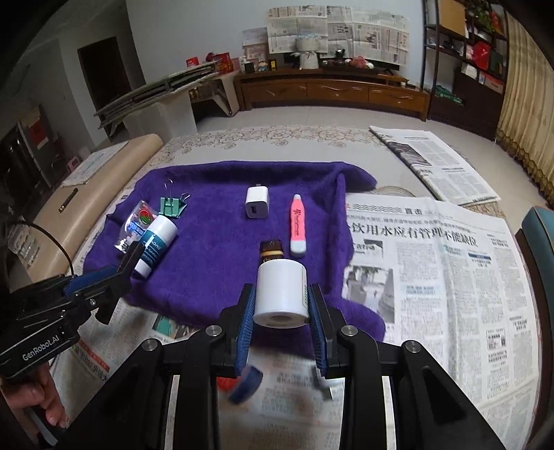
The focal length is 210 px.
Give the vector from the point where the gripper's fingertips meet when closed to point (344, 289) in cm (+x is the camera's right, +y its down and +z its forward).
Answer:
(5.9, 1.4, 6.3)

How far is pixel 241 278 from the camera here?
0.207 metres

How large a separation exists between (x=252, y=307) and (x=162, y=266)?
178 mm

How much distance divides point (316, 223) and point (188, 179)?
0.218m

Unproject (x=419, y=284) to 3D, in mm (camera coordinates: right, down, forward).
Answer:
(142, 49, 181)

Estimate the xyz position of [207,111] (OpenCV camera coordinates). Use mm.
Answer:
(-792, -1340, 1918)

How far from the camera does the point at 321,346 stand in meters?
0.072

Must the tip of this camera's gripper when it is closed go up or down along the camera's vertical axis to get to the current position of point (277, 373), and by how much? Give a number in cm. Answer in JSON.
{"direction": "down", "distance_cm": 7.7}

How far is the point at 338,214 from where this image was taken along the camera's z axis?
0.675 ft

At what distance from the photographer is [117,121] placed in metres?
1.081

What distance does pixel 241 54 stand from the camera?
1631 mm

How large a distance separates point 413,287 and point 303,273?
0.465ft

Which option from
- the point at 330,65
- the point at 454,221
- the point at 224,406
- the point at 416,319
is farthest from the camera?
the point at 330,65

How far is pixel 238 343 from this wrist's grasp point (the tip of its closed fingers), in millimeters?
60

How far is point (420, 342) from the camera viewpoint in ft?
0.479

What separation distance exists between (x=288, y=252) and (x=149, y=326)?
0.173m

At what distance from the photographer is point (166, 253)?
0.239 m

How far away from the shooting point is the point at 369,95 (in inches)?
58.01

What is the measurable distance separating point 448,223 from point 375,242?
11.8 centimetres

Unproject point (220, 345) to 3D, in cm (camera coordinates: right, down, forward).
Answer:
(-2.3, 4.1, 7.1)

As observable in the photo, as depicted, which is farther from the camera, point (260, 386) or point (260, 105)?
point (260, 105)

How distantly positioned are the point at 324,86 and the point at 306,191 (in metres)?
1.801

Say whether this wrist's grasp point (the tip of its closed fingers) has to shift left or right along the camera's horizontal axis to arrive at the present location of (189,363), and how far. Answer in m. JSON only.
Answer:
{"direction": "left", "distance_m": 0.031}

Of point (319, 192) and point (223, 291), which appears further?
point (319, 192)

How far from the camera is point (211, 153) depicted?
0.403m

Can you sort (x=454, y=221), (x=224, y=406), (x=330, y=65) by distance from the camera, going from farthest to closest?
(x=330, y=65)
(x=454, y=221)
(x=224, y=406)

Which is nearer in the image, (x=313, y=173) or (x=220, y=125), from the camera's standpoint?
(x=313, y=173)
